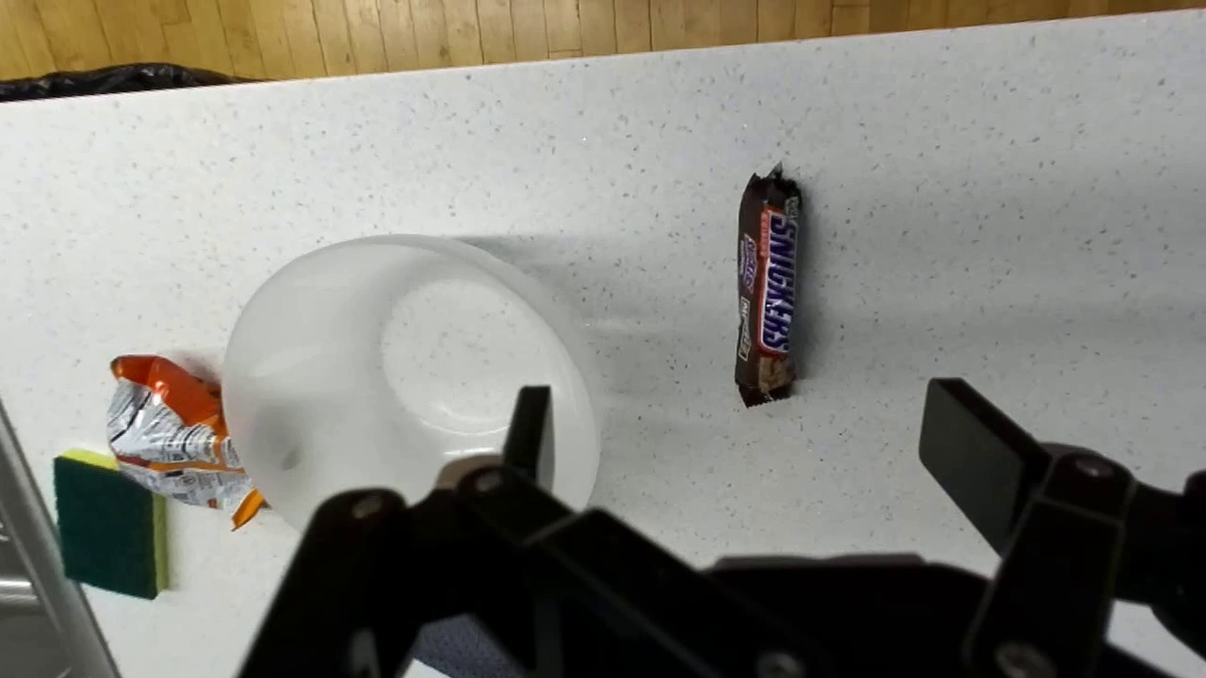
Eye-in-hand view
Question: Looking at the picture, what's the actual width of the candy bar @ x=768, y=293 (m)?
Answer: about 0.032 metres

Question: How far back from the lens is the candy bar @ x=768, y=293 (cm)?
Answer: about 36.4 centimetres

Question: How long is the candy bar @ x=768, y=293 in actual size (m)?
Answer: about 0.135 metres

